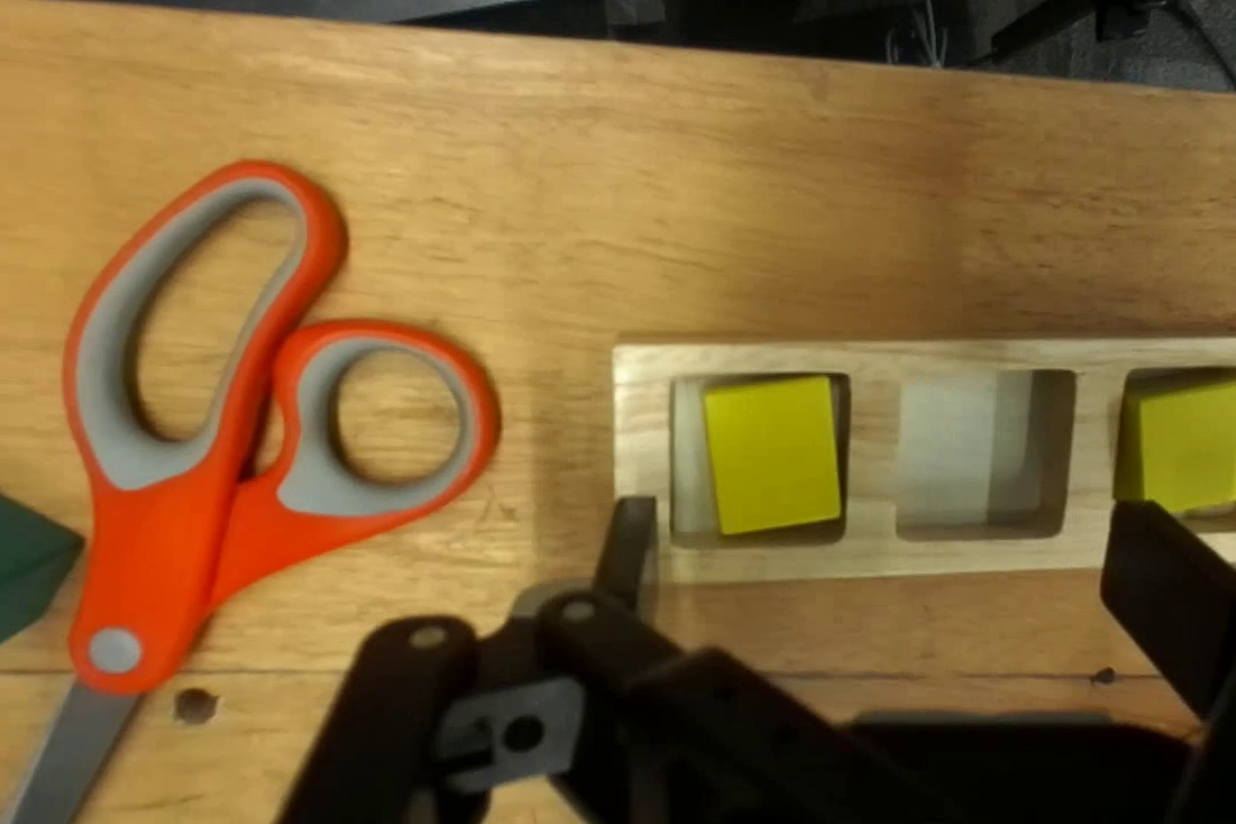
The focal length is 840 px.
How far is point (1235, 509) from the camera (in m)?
0.20
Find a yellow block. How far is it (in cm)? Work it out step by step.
Position in the image: (772, 416)
Endpoints: (765, 382), (782, 527)
Size in the image = √((782 − 765)² + (527 − 382)²) = 146 px
True size ≈ 3.1 cm
Distance = focal length × true size ÷ size in the image = 840 × 3.1 ÷ 146 = 17.8 cm
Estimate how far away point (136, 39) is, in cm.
16.4
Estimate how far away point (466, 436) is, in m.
0.18
